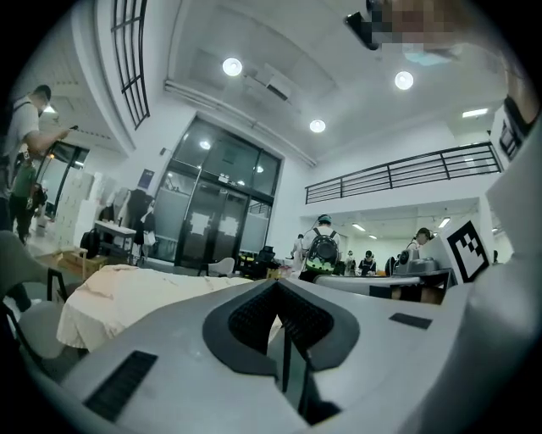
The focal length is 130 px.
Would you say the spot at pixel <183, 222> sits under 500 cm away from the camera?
yes
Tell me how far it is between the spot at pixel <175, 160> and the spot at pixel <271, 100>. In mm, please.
3242 mm
